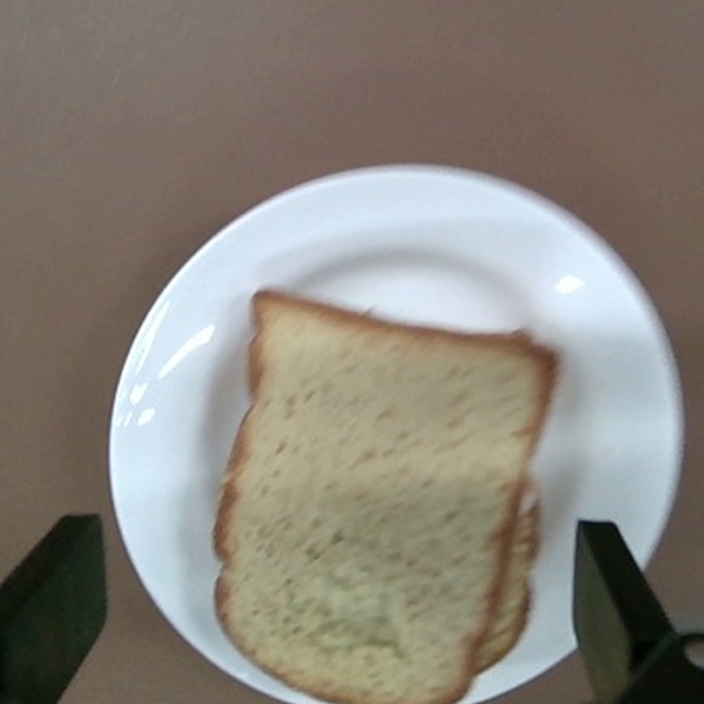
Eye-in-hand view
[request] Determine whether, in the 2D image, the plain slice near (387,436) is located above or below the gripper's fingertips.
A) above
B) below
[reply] A
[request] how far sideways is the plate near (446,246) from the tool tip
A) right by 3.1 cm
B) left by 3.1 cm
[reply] A
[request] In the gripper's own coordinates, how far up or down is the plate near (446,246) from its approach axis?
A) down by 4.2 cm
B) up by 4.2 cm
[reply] B
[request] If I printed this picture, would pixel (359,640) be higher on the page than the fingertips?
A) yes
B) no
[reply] B
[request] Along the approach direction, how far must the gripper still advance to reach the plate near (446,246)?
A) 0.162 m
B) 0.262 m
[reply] A
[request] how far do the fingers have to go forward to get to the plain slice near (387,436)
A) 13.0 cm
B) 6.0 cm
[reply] A
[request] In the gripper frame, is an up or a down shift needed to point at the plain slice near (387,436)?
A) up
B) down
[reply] B
